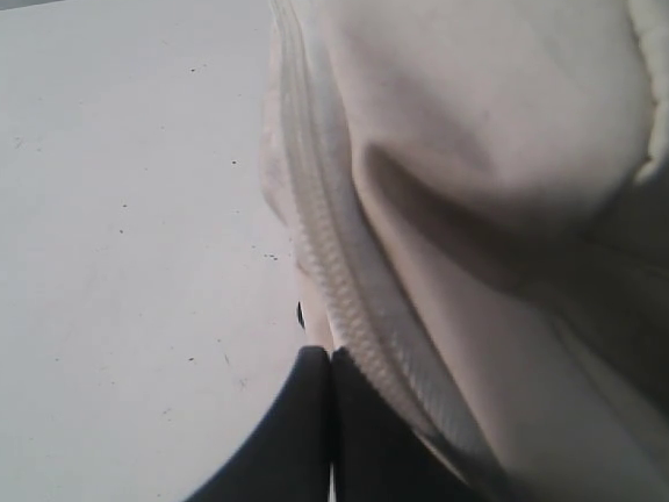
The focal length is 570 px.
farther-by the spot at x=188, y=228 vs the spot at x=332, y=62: 24.0 cm.
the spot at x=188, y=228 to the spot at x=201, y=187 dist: 3.9 cm.
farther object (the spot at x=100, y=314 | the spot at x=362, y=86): The spot at x=100, y=314.
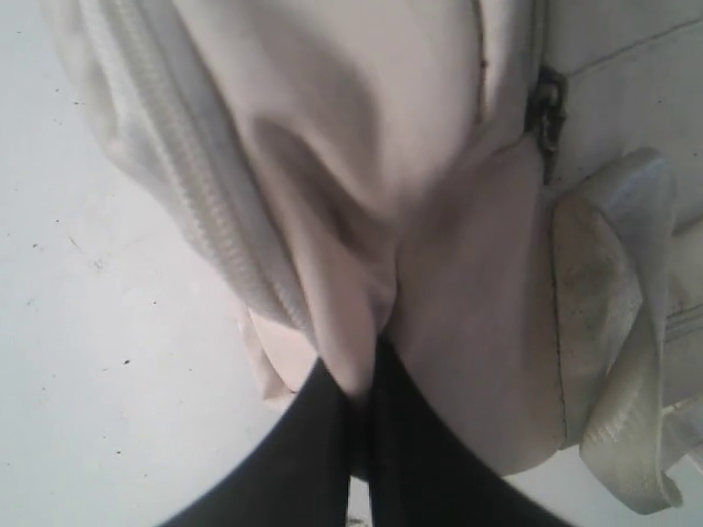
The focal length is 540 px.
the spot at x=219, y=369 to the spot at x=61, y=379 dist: 7.7 cm.
